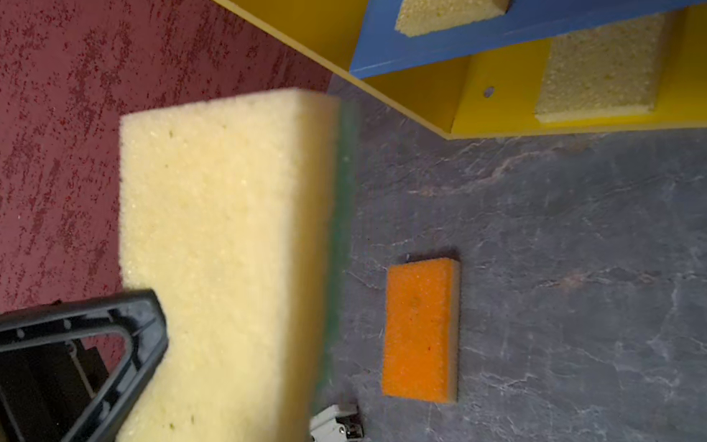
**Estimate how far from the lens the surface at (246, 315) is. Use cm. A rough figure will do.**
10 cm

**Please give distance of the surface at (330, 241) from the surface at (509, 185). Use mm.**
378 mm

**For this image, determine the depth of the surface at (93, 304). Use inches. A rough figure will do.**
5 in

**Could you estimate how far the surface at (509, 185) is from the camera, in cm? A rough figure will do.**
45 cm

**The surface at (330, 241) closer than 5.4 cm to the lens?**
no

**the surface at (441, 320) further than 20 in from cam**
no

